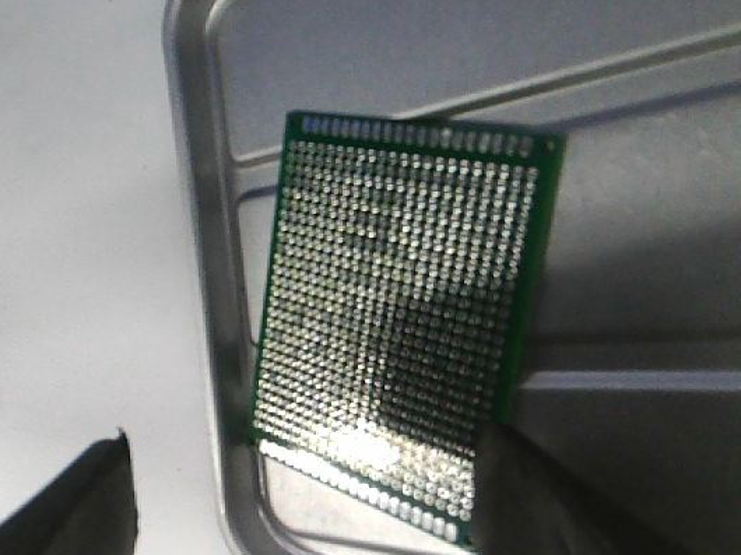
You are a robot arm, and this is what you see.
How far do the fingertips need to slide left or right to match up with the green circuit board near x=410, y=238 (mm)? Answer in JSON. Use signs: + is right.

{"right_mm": 21}

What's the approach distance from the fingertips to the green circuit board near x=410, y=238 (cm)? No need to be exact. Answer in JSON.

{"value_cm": 3}

